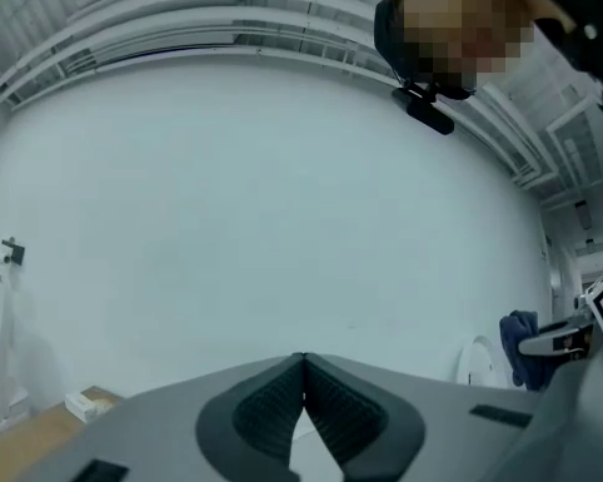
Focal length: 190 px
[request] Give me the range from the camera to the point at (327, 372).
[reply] 3.1 inches
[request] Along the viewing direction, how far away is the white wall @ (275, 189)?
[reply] 28.7 inches
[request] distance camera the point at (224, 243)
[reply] 24.7 inches
